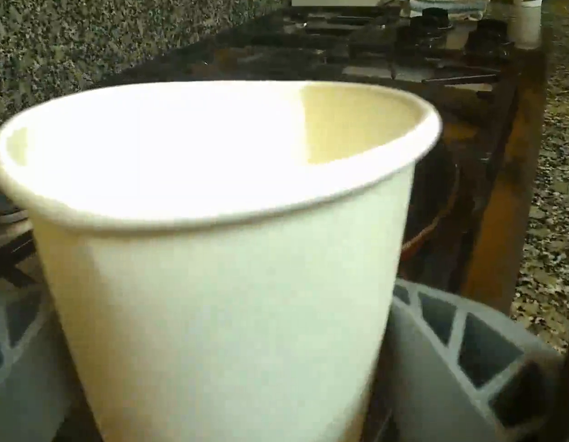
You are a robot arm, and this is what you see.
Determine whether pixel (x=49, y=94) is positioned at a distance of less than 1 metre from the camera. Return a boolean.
true

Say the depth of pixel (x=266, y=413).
7.4 centimetres

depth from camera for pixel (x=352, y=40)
62.1 centimetres

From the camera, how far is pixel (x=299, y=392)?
7.5 centimetres

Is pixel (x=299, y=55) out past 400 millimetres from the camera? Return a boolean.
true

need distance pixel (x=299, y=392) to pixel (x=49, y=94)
60.4 centimetres

